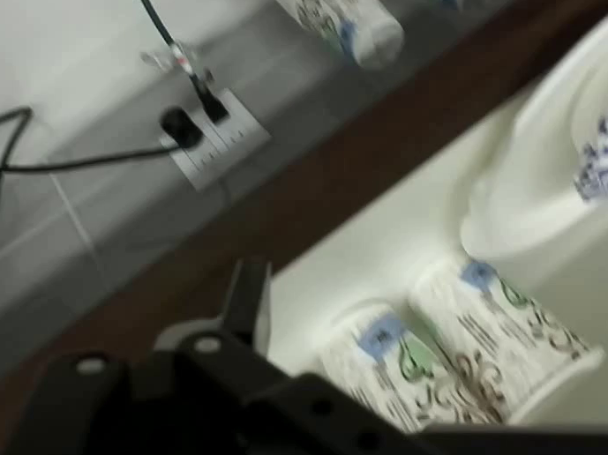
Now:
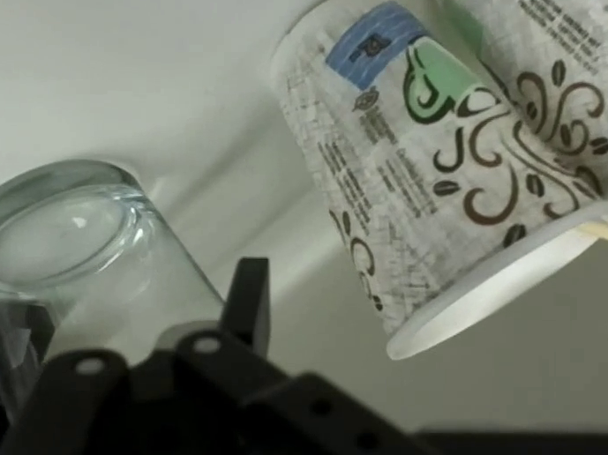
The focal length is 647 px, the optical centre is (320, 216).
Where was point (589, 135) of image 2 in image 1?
[494, 390]
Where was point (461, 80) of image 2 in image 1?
[428, 358]
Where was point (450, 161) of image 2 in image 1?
[424, 402]
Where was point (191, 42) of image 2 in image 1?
[290, 331]
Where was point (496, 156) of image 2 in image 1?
[447, 401]
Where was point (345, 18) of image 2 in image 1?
[366, 319]
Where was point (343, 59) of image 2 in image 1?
[366, 343]
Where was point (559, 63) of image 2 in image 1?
[477, 351]
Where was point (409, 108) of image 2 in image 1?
[402, 372]
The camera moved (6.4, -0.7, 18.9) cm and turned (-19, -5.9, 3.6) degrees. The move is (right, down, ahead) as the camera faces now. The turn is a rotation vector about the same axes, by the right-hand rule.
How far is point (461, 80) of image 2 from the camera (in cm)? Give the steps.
In image 1: (428, 358)
Lens distortion: small
Corrected for the turn = (428, 358) rotated by (19, 5.9, -3.6) degrees = (498, 132)
Shift in y = 132 - 80 = 52 px
Pixels from centre = 132 - 216 = -84 px
Depth = (focal length * move down - pixels from centre * move ahead) / shift = (647 * (-0.7) - (-84) * 18.9) / 52 = (-452.9 - (-1587.6)) / 52 = 1134.7 / 52 = 21.8 cm
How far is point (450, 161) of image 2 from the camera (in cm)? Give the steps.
In image 1: (424, 402)
Lens distortion: small
Corrected for the turn = (424, 402) rotated by (19, 5.9, -3.6) degrees = (494, 175)
Shift in x = 494 - 450 = 44 px
Pixels from centre = 494 - 320 = 174 px
Depth = (focal length * move right - pixels from centre * move ahead) / shift = (647 * 6.4 - 174 * 18.9) / 44 = (4140.8 - 3288.6) / 44 = 852.2 / 44 = 19.4 cm
